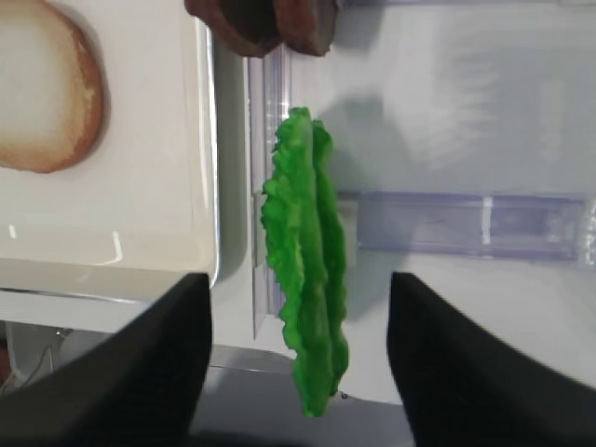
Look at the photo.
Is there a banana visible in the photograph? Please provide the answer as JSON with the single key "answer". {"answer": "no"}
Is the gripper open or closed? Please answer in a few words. The gripper appears open.
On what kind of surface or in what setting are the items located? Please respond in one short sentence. The items are in or above pale, shallow trays or containers.
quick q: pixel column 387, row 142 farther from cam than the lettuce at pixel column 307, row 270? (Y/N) Y
